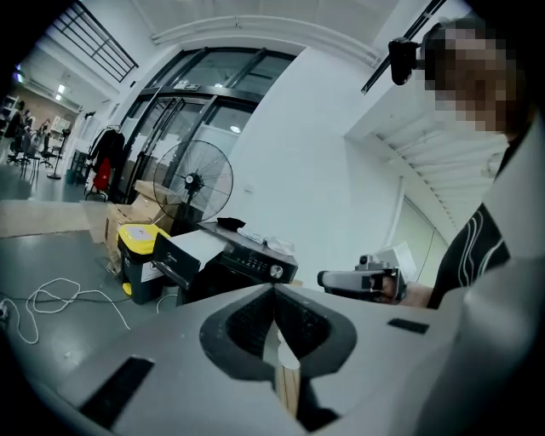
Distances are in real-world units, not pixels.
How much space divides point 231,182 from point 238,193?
237 mm

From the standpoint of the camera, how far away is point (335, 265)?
141.4 centimetres

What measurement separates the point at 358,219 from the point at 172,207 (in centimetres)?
231.4

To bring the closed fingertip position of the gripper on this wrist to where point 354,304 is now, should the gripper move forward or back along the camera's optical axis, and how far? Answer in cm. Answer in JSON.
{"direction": "back", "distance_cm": 4.7}

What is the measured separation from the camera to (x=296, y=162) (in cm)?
140.0

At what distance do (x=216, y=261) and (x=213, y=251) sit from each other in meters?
0.094

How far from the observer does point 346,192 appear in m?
1.417

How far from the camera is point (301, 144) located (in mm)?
1393

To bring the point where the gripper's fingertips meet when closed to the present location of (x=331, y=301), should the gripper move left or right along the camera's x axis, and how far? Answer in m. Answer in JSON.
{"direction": "right", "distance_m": 0.031}

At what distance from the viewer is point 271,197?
140.4cm

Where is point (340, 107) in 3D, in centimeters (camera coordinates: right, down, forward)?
(96.8, -160.0, 136.1)

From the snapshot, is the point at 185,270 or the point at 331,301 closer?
the point at 331,301

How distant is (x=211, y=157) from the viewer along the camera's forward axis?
1.330m

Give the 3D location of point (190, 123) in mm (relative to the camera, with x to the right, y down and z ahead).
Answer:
(-1448, -1707, 1722)

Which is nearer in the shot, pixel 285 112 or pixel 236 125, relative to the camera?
pixel 285 112

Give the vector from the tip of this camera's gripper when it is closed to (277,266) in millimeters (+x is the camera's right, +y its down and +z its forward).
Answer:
(16, 185, 509)

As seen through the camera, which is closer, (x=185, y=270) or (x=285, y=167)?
(x=185, y=270)

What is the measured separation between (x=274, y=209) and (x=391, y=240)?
169.3 cm

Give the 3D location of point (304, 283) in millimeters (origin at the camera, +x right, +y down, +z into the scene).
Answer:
(378, 754, 1403)

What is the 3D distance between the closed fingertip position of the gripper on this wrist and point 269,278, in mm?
564

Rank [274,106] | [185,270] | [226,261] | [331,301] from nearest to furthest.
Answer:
[331,301] → [185,270] → [226,261] → [274,106]

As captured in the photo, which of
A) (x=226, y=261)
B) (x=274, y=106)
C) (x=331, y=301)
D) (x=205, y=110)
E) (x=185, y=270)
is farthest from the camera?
(x=205, y=110)

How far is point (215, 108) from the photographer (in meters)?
1.781

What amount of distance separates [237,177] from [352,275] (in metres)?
1.450

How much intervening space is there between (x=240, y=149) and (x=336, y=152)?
46.51 inches

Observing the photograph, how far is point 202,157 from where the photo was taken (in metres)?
1.616

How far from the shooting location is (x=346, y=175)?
1.414 metres
